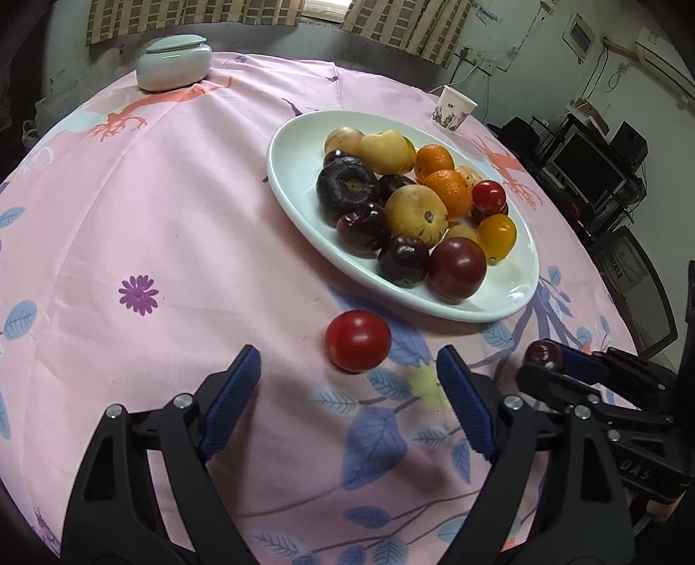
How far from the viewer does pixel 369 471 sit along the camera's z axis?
10.2 cm

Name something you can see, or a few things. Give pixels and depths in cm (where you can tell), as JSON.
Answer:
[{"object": "pale lidded bowl", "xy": [174, 63]}, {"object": "paper cup", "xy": [453, 108], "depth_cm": 38.5}, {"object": "red tomato", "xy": [359, 340], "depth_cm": 11.7}, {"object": "white plate", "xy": [295, 174], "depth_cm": 19.0}]

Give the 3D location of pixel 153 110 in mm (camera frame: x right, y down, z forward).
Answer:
(-251, -214, 226)

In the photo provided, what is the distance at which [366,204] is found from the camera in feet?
0.528

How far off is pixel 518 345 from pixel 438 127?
41.3 cm

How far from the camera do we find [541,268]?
0.847 feet

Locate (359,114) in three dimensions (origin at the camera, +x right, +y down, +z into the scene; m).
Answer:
(0.013, -0.180, 0.259)

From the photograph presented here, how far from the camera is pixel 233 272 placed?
14.4 centimetres

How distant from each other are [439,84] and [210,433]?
136.7cm

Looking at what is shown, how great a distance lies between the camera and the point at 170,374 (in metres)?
0.100

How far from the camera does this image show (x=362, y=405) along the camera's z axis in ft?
0.399

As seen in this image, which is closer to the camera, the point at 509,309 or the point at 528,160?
the point at 509,309

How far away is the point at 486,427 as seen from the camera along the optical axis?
0.066m

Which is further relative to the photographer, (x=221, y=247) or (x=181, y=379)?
(x=221, y=247)

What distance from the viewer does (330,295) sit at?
153 millimetres

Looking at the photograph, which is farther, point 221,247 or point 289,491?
point 221,247

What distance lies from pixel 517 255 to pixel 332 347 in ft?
0.659

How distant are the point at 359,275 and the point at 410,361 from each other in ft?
0.197
